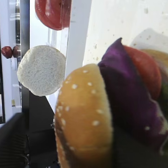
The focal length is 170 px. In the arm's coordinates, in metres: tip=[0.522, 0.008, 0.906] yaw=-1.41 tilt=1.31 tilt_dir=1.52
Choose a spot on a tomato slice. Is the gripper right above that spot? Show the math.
Tomato slice: at (145, 70)
Spot straight below the gripper: (153, 115)
Error right in the picture ≈ 0.016 m (measured parallel to the ground, though from here the point appears left of the landing spot)
Error up in the picture ≈ 0.040 m
Picture right, in the arm's axes = (cos(yaw), sin(yaw)) = (cos(-1.41), sin(-1.41)) = (0.160, -0.987)
Picture up, in the arm's axes = (-sin(yaw), cos(yaw)) = (0.987, 0.160)
Move = error right × picture right + error up × picture up = 0.016 × (0.160, -0.987) + 0.040 × (0.987, 0.160) = (0.042, -0.009) m
Target = tip + move = (0.522, 0.008) + (0.042, -0.009) = (0.564, -0.001) m
Distance to move = √(0.042² + (-0.009)²) = 0.043 m
Lined up (within 0.02 m)? 0.043 ≥ 0.02, so no
